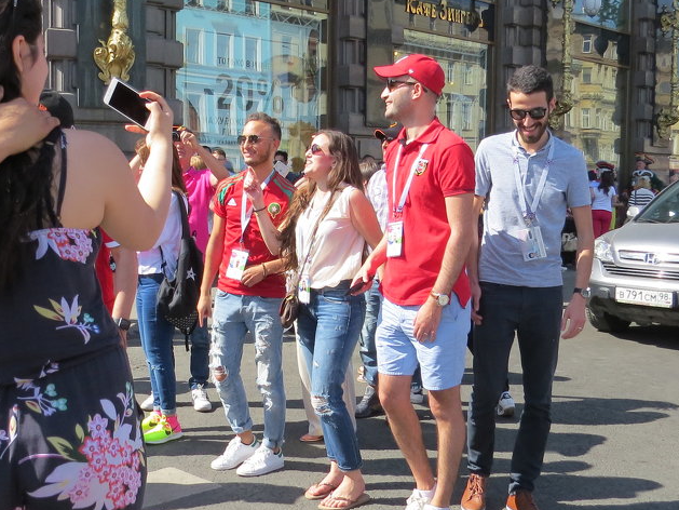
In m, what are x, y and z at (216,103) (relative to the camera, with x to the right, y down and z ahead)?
(-1.90, -2.34, 13.53)

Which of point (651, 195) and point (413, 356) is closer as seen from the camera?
point (413, 356)

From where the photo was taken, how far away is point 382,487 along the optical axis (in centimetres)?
473

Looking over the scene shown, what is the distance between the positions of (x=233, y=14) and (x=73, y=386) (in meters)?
12.8

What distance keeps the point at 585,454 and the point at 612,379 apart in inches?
86.9

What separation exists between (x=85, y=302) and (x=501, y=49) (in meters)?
17.9

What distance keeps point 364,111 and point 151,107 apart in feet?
43.3

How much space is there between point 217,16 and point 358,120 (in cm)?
303

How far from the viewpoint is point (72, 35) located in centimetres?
1099

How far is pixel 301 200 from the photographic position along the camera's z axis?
4982 millimetres

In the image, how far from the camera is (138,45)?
38.5ft

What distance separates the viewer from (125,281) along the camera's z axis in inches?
167

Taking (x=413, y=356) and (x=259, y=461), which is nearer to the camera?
(x=413, y=356)

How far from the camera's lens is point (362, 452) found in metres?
5.37

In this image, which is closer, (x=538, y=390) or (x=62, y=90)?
(x=538, y=390)

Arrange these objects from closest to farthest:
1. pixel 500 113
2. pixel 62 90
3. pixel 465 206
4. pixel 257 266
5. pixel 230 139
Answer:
1. pixel 465 206
2. pixel 257 266
3. pixel 62 90
4. pixel 230 139
5. pixel 500 113

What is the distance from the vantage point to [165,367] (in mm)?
5500

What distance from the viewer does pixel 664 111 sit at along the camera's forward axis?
2319 centimetres

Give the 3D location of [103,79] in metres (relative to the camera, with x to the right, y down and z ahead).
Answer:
(-3.10, -2.30, 11.38)

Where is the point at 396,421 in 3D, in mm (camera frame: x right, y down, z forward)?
(253, 749, 4042)

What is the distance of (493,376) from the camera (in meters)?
4.29

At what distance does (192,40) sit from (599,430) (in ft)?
30.4

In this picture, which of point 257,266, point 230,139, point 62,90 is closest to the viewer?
point 257,266
